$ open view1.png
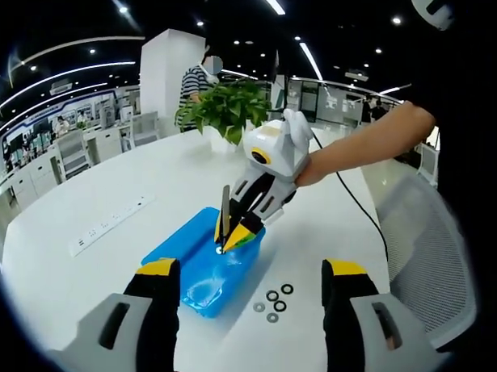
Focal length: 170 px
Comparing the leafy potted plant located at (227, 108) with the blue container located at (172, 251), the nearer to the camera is the blue container.
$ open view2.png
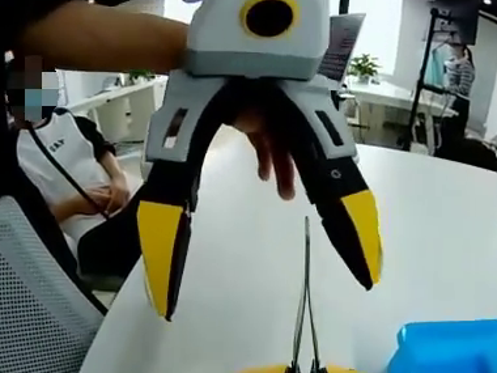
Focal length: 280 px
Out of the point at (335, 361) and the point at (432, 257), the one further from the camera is the point at (432, 257).
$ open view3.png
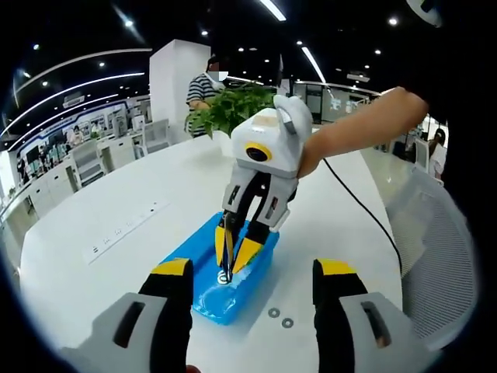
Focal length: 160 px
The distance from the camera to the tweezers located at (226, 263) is 0.175 metres.
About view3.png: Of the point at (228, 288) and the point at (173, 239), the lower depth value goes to the point at (228, 288).
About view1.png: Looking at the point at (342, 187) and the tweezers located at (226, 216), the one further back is the point at (342, 187).
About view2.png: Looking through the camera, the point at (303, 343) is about 0.199 metres away.
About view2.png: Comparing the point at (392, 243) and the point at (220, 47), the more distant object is the point at (392, 243).
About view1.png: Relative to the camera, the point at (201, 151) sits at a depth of 0.767 metres.
